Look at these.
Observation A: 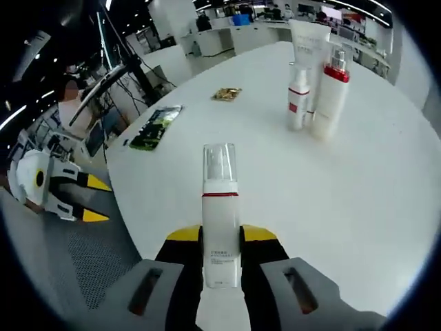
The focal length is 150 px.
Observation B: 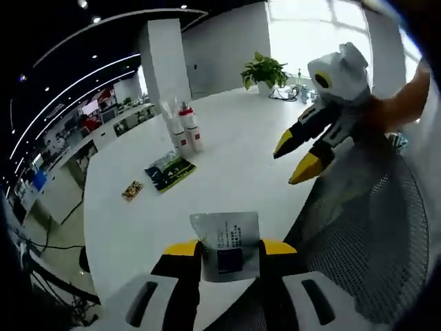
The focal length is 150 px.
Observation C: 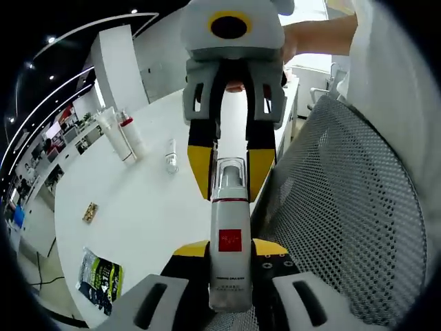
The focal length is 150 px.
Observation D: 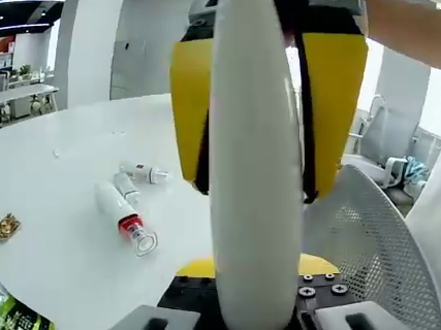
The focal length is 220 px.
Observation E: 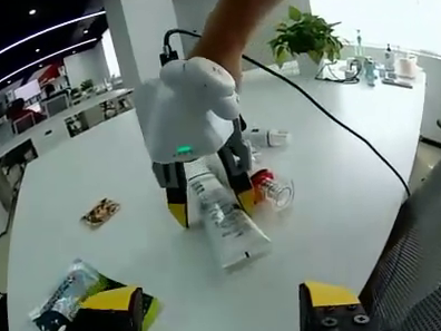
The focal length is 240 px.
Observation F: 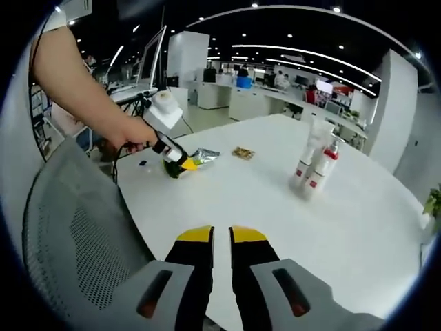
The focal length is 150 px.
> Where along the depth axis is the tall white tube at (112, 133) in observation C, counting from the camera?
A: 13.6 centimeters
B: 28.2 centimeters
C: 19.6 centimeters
B
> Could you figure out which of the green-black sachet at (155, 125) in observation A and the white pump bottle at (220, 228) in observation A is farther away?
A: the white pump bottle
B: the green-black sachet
B
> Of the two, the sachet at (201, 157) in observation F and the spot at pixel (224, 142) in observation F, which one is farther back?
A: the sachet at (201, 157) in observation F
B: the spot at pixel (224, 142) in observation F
B
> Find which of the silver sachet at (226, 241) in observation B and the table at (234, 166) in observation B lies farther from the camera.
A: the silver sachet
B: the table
B
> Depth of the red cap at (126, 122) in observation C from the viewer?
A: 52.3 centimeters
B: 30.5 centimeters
B
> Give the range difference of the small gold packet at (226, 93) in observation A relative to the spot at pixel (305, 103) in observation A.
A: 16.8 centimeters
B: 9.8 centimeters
A
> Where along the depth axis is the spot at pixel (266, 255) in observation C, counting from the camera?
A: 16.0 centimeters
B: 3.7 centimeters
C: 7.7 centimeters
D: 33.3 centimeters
C
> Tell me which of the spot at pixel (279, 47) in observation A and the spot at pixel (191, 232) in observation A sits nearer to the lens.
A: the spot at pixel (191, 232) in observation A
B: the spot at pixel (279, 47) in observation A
A
